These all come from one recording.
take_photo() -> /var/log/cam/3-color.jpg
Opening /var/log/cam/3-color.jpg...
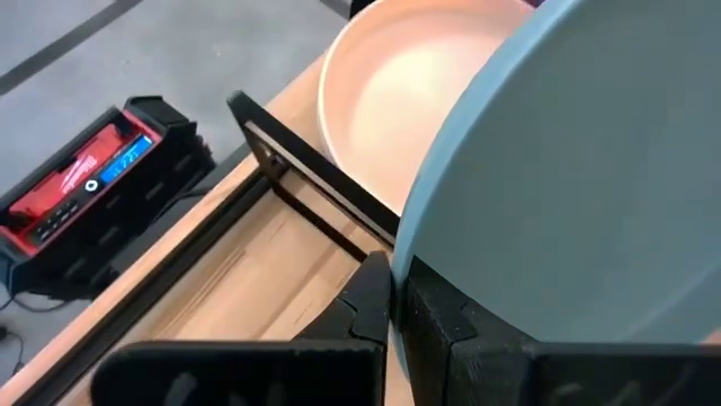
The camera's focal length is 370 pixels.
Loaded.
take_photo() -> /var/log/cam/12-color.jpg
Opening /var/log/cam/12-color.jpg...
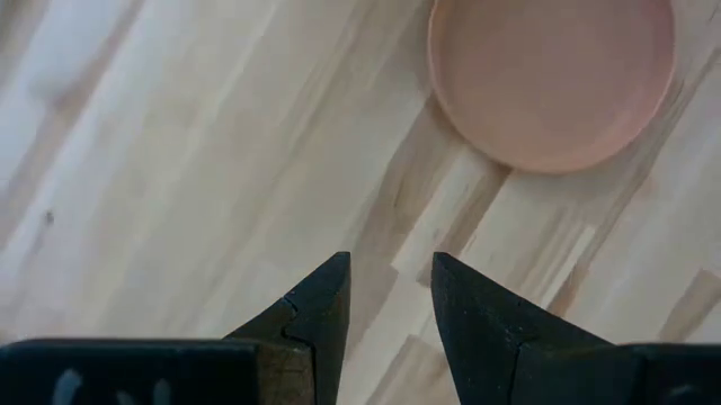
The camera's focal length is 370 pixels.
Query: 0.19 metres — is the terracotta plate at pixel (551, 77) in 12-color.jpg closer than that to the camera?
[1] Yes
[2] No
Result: [2]
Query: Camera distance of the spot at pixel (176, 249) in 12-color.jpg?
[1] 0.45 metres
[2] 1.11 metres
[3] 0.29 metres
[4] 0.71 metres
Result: [3]
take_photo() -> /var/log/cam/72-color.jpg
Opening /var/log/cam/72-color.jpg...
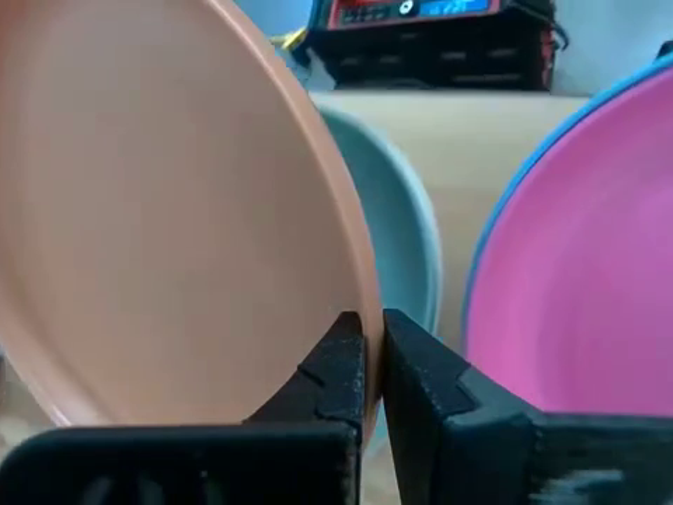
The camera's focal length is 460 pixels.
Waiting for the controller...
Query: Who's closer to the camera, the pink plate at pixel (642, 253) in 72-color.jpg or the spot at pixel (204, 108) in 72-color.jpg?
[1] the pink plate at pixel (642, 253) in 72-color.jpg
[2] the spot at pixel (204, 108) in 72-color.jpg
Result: [2]
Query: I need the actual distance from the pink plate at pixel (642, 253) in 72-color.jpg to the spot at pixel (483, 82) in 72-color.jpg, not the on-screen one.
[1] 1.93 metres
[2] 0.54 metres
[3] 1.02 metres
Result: [3]
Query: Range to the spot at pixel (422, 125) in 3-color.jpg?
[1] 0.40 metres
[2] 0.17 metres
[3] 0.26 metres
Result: [3]
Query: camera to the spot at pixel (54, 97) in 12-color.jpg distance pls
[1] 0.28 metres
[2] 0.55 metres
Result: [1]
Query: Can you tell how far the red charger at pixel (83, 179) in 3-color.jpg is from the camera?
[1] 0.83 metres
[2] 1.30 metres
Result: [1]
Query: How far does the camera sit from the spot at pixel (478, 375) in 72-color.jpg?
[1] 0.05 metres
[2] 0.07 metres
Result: [2]
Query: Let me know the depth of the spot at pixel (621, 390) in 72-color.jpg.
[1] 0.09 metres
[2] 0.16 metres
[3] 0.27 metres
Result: [2]
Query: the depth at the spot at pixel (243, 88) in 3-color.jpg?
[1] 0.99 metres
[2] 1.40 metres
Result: [2]
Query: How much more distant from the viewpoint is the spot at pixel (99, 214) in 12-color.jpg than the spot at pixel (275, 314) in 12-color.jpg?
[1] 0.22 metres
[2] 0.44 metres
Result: [1]
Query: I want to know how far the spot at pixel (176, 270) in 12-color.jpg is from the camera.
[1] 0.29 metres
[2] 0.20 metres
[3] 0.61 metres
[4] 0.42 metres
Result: [1]
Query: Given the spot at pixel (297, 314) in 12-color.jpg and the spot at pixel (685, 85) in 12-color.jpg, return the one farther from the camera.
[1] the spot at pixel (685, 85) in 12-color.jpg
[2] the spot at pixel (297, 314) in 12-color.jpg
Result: [1]
